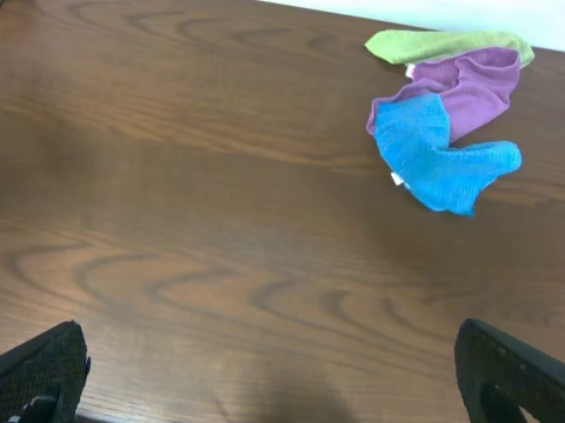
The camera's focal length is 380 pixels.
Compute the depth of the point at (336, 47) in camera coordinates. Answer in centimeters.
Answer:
approx. 69.2 cm
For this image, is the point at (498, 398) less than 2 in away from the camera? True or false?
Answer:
false
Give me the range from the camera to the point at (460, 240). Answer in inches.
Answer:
approx. 22.1 in
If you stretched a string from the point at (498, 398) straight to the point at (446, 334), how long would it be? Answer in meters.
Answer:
approx. 0.469 m
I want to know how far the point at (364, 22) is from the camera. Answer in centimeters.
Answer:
approx. 72.4 cm
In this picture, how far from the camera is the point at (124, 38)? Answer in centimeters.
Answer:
approx. 65.6 cm
